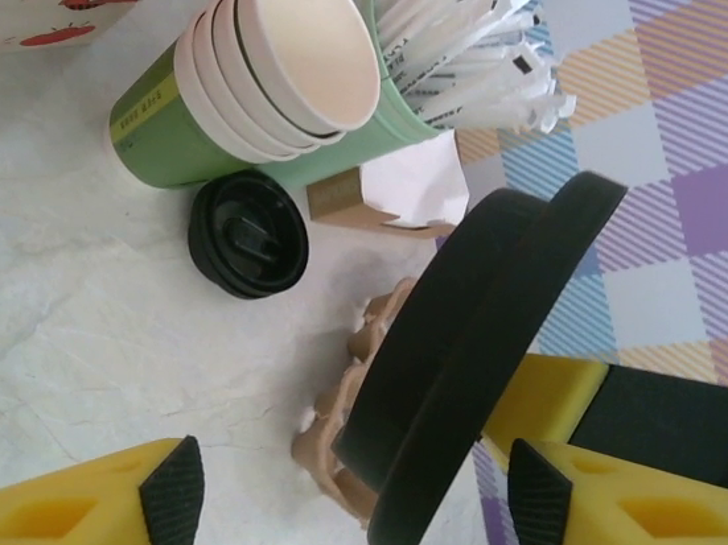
<question>I'd like to know which is nearer the camera: the surface at (657, 223) or the surface at (123, 388). Answer in a sentence.</question>
<answer>Of the surface at (657, 223) and the surface at (123, 388), the camera is closer to the surface at (123, 388).</answer>
<question>I'd like to know which is nearer the camera: the surface at (230, 4) or the surface at (634, 466). Answer in a sentence.</question>
<answer>Of the surface at (230, 4) and the surface at (634, 466), the camera is closer to the surface at (634, 466).</answer>
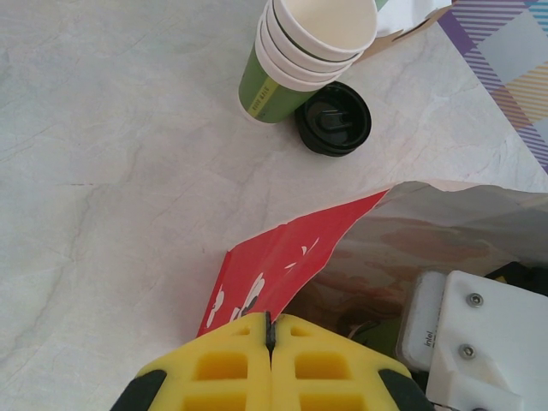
<question>I'd like to know which is nearer the camera: the surface at (24, 293) or the surface at (461, 104). Answer in a sentence.</question>
<answer>Of the surface at (24, 293) and the surface at (461, 104), the camera is closer to the surface at (24, 293).</answer>
<question>I'd like to know which is nearer the camera: the surface at (173, 282) or the surface at (487, 344). Answer in a sentence.</question>
<answer>Of the surface at (173, 282) and the surface at (487, 344), the camera is closer to the surface at (487, 344).</answer>
